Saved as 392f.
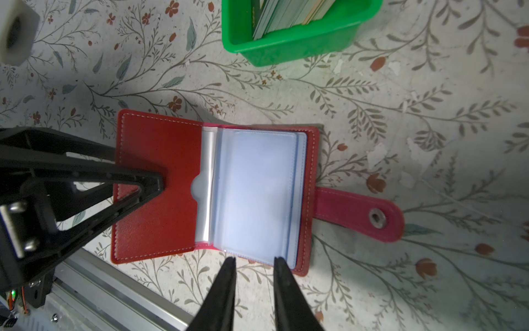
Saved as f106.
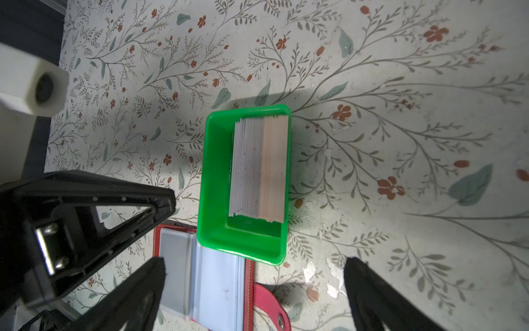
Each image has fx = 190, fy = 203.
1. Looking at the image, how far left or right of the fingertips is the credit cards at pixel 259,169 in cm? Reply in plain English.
Best guess: 0.5 cm to the right.
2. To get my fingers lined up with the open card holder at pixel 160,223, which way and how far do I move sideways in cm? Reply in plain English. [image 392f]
7.4 cm to the left, approximately.
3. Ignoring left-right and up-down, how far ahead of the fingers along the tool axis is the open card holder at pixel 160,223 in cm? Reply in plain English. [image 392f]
5.0 cm ahead.
